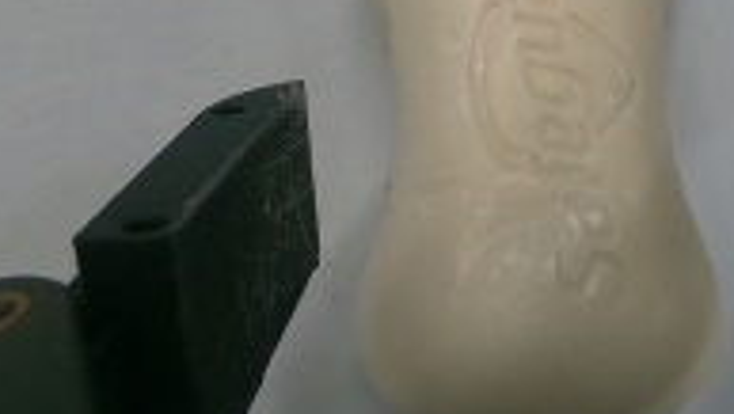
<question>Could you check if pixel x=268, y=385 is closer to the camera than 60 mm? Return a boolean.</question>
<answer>False</answer>
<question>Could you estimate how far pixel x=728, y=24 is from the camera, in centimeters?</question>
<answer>About 13.9 cm.</answer>
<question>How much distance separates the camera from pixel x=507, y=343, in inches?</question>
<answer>About 4.2 in.</answer>
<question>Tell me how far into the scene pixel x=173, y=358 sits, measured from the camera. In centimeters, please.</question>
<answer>About 8.0 cm.</answer>
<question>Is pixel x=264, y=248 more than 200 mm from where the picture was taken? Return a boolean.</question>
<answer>False</answer>
